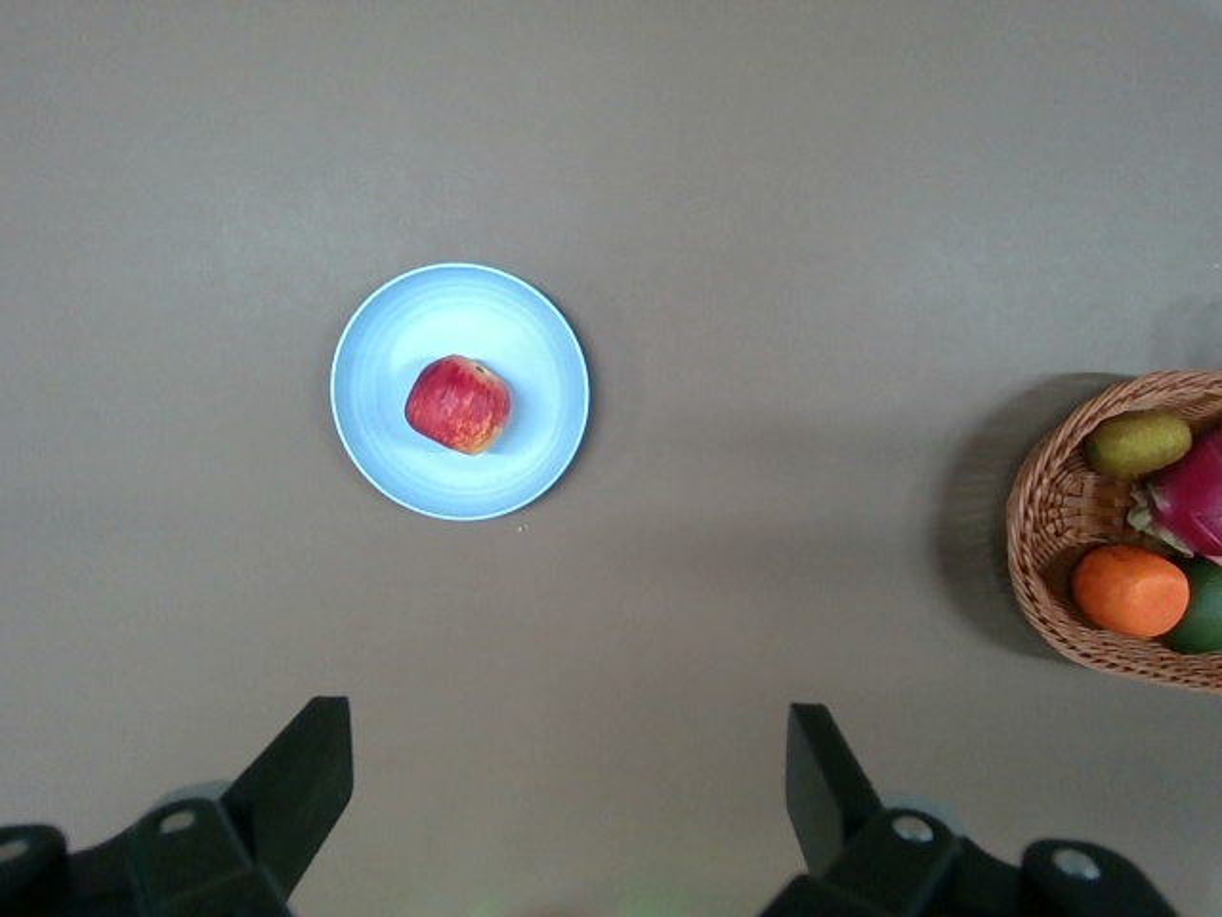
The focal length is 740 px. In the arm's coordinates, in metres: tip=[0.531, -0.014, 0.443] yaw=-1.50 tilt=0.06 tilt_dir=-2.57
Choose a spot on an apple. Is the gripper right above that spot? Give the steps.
Apple: pixel (455, 409)
Going straight down, the gripper lands at: (589, 467)
Gap right in the image ≈ -0.093 m
Gap up in the image ≈ 0.054 m
Image right, in the arm's axes = (cos(yaw), sin(yaw)) = (cos(-1.50), sin(-1.50)) = (0.071, -0.997)
Image up, in the arm's axes = (-sin(yaw), cos(yaw)) = (0.997, 0.071)
Move = gap right · image right + gap up · image up = -0.093 · (0.071, -0.997) + 0.054 · (0.997, 0.071) = (0.047, 0.097) m
New position = tip + move = (0.531, -0.014) + (0.047, 0.097) = (0.578, 0.083) m
Distance to move = √(0.047² + 0.097²) = 0.108 m
Lined up (within 0.02 m)? 0.108 ≥ 0.02, so no
